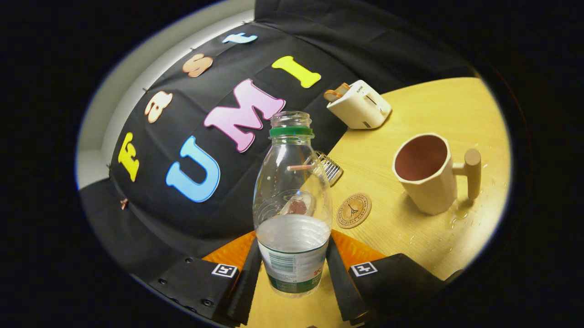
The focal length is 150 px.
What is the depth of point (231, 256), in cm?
8.3
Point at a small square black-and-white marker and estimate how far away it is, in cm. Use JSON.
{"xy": [363, 269], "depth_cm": 6.1}
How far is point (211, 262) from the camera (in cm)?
6.5
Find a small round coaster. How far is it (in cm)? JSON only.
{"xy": [356, 207], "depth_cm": 30.6}
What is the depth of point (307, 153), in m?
0.099
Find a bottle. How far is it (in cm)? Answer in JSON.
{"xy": [293, 206], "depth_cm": 9.1}
